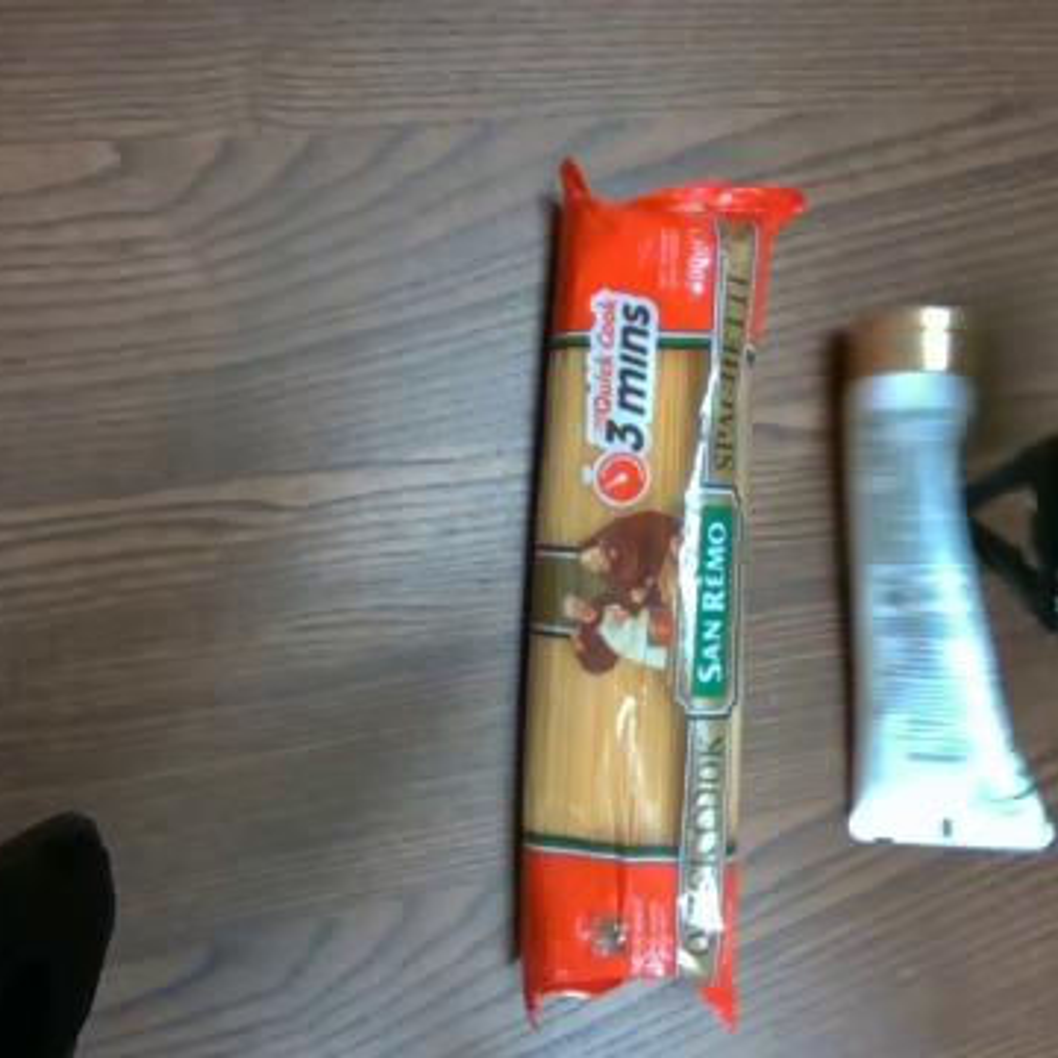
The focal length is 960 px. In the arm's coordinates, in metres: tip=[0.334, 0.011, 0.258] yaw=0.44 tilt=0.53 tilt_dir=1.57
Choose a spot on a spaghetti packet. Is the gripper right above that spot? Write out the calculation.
Spaghetti packet: at (633, 677)
Spot straight below the gripper: (414, 637)
Offset right in the image ≈ 0.072 m
Offset up in the image ≈ -0.011 m
Image right, in the arm's axes = (cos(yaw), sin(yaw)) = (cos(0.44), sin(0.44)) = (0.905, 0.426)
Image up, in the arm's axes = (-sin(yaw), cos(yaw)) = (-0.426, 0.905)
Move = offset right * image right + offset up * image up = 0.072 * (0.905, 0.426) + (-0.011) * (-0.426, 0.905) = (0.070, 0.021) m
New position = tip + move = (0.334, 0.011) + (0.070, 0.021) = (0.404, 0.032) m
Distance to move = sqrt(0.070^2 + 0.021^2) = 0.073 m
Lined up (within 0.02 m)? 0.073 >= 0.02, so no
